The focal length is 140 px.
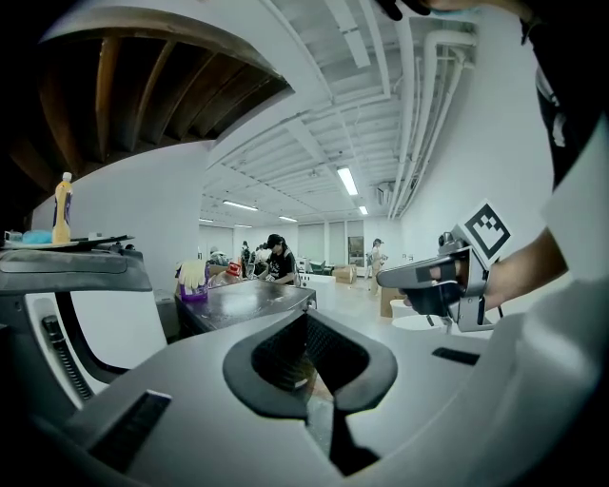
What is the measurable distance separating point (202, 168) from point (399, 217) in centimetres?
536.5

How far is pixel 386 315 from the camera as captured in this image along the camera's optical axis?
237.4 centimetres

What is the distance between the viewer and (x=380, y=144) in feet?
5.807

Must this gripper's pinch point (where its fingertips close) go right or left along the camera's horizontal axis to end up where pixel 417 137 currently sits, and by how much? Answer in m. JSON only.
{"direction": "right", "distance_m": 1.218}

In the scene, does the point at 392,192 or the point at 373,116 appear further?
the point at 392,192

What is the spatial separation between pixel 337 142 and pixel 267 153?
3.629 ft

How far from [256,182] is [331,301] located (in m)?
3.353

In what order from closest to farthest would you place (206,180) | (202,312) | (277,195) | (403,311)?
(202,312), (403,311), (206,180), (277,195)

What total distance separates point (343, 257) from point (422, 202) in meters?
2.938

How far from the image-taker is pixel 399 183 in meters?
2.192

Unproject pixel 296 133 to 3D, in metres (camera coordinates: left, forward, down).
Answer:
(0.077, 1.426, -1.247)

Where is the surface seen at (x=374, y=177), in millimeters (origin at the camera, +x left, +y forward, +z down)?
(-1552, 2791, -1403)

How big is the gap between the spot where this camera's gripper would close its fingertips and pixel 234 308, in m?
0.546

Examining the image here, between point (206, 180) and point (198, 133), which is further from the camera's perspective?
point (206, 180)

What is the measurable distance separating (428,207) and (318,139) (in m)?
2.128

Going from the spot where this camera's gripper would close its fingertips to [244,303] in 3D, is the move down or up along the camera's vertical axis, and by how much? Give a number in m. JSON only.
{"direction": "down", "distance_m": 0.223}

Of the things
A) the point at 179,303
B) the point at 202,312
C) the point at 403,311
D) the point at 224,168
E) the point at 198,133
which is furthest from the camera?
the point at 224,168

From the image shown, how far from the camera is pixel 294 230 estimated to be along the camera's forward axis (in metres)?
4.911

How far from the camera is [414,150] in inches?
51.96

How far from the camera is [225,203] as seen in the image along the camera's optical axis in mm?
3549

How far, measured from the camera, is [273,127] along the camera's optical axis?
1266 millimetres

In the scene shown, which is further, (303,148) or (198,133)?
(303,148)

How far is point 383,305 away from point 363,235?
8.889ft

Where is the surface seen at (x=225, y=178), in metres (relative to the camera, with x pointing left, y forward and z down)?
(1.686, 2.739, -1.372)

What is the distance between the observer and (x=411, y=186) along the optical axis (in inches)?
102.73

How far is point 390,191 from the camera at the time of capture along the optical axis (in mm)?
2901

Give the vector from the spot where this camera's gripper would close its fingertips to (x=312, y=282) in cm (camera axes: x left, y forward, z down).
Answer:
(-22.0, 326.6, 94.5)
